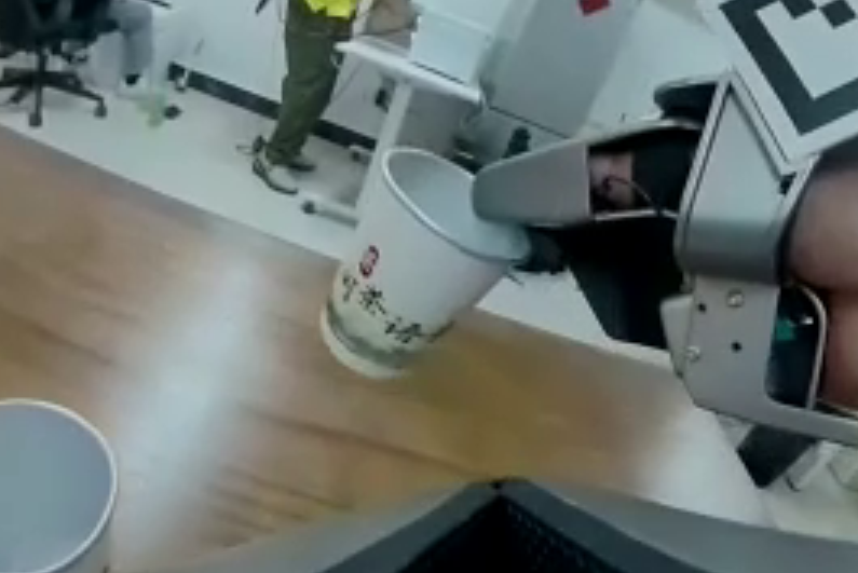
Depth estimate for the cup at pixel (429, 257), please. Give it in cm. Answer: It's 18.4 centimeters away.
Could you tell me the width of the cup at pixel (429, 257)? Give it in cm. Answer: Looks like 5.5 centimeters.
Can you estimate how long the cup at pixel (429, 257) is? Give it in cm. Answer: My estimate is 9.6 centimeters.
